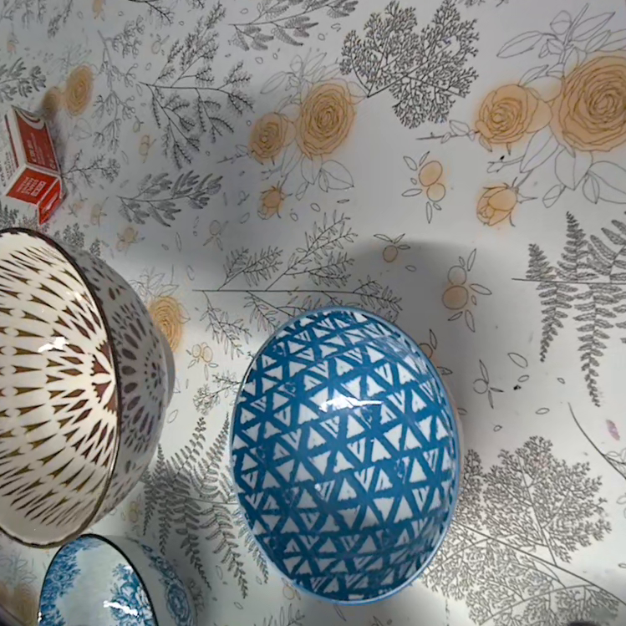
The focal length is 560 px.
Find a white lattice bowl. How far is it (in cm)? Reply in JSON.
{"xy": [58, 432], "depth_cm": 25.6}
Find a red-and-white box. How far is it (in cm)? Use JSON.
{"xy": [29, 175], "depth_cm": 45.6}
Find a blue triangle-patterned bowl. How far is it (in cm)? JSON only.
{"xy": [347, 443], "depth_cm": 29.0}
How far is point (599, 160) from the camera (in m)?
0.242
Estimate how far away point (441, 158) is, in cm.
28.3
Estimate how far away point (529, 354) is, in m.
0.253
